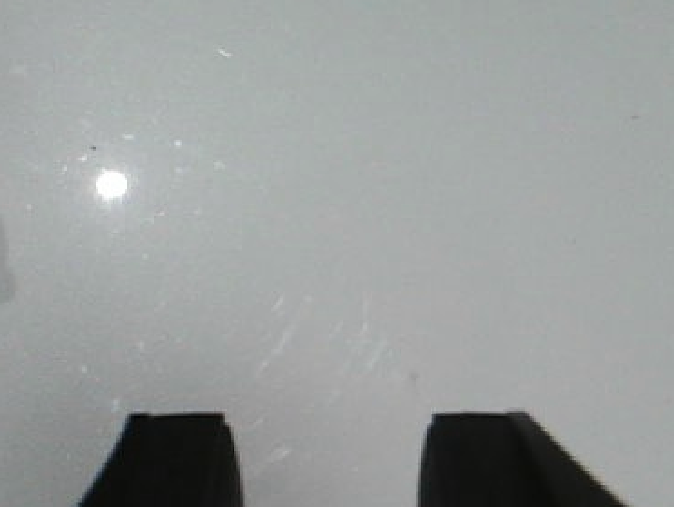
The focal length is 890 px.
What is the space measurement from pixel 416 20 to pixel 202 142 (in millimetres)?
137

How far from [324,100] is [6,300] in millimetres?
178

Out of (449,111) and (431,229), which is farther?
(449,111)

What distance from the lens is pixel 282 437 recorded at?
0.364 metres

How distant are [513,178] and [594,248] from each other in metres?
0.050

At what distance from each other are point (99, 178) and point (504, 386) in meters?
0.205

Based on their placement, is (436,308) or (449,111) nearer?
(436,308)

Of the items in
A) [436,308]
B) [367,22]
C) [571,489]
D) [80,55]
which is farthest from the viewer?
[367,22]

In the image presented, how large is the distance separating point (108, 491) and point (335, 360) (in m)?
0.289

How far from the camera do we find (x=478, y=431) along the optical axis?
0.110m

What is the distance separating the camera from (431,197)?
16.76 inches

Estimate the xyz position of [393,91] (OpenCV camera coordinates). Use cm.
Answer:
(2.8, -8.2, 45.2)

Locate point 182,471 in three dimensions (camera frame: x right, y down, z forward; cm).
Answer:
(-1.7, 2.4, 9.8)

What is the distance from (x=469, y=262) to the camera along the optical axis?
1.348ft

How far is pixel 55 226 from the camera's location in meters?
0.398

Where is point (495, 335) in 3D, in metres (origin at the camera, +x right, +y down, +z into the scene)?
(0.069, 0.036, 0.395)

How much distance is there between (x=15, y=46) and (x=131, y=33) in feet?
0.188

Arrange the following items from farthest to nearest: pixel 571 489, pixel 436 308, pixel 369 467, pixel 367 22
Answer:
pixel 367 22
pixel 436 308
pixel 369 467
pixel 571 489

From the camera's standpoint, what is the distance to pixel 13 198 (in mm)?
402

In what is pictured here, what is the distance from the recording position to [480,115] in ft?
1.480

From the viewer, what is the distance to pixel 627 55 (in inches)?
18.88

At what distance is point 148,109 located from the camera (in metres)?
0.432

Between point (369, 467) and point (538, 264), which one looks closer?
point (369, 467)
